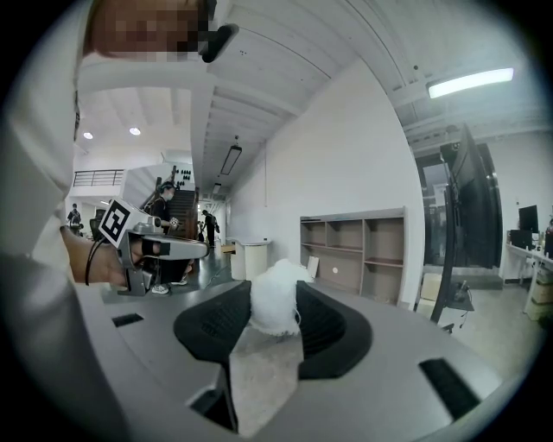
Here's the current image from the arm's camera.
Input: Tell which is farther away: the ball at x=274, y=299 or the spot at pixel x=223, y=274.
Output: The spot at pixel x=223, y=274.
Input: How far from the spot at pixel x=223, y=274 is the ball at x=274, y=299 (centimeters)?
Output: 271.4 centimeters.
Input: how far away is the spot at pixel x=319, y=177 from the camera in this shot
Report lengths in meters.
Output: 1.264 meters.
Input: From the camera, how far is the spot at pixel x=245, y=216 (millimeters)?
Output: 3167 millimeters.
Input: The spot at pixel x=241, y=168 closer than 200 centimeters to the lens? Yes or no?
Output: No.
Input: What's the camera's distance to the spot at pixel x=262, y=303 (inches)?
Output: 3.5 inches.
